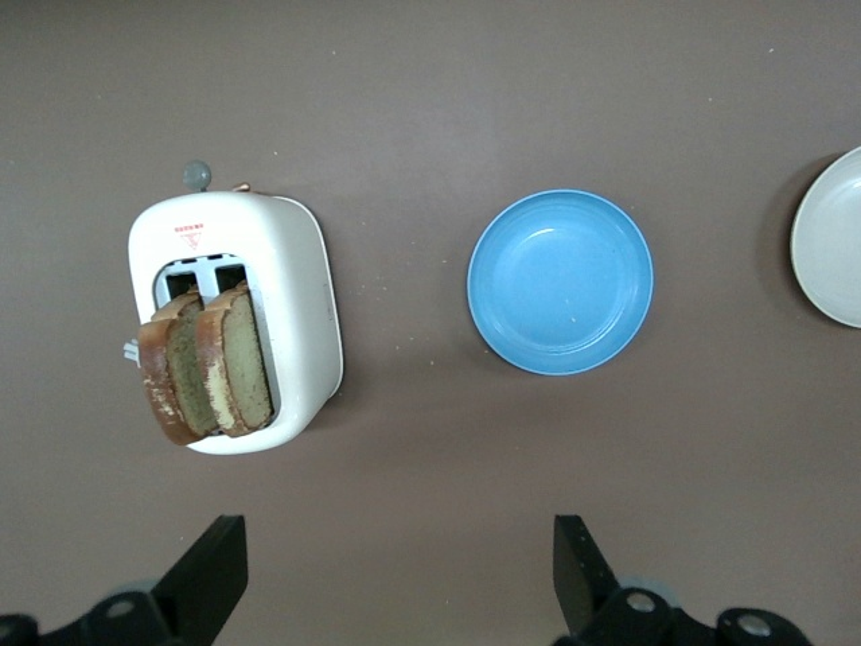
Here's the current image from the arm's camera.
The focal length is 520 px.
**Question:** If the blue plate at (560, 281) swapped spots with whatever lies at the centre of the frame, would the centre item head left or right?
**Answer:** right

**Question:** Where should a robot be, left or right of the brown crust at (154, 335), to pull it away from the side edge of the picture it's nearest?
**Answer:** right

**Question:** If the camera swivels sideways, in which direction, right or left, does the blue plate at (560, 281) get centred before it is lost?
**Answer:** right

